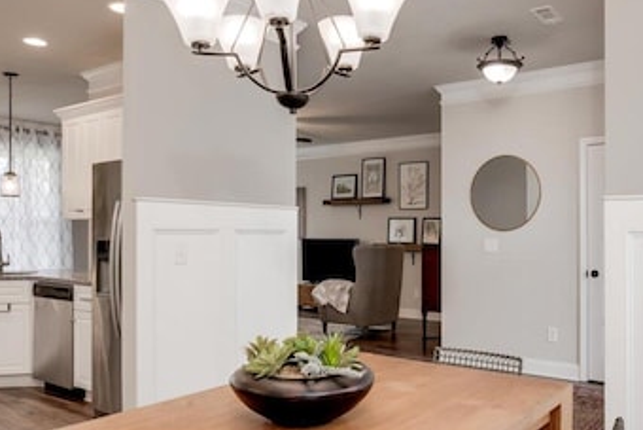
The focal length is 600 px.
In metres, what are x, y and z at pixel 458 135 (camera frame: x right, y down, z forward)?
(1.31, -0.75, 5.61)

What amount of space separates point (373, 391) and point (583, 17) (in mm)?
3055

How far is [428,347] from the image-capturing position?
252 inches

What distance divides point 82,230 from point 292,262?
4.82 metres

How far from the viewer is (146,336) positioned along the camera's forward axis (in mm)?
3136

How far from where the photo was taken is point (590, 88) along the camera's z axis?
4820 mm

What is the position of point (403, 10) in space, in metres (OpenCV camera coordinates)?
(0.53, -1.27, 3.76)

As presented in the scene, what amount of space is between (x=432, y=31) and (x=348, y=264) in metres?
5.05

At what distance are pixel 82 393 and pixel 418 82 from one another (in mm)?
3795

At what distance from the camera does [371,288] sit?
246 inches

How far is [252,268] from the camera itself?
367cm

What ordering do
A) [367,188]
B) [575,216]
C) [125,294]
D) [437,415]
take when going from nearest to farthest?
[437,415] < [125,294] < [575,216] < [367,188]

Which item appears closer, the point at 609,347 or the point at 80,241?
the point at 609,347

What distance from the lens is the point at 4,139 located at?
757cm

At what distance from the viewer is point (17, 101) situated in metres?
6.75

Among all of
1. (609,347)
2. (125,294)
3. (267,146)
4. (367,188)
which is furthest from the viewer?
(367,188)

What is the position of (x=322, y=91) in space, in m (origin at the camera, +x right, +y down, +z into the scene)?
(0.03, -1.18, 5.88)

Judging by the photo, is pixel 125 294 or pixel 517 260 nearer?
pixel 125 294

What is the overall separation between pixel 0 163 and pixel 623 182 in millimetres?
7083

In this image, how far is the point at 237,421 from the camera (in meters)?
1.57

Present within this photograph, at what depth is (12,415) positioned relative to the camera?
14.3 feet

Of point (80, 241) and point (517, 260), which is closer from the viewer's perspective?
point (517, 260)

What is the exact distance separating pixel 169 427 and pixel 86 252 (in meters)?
6.91
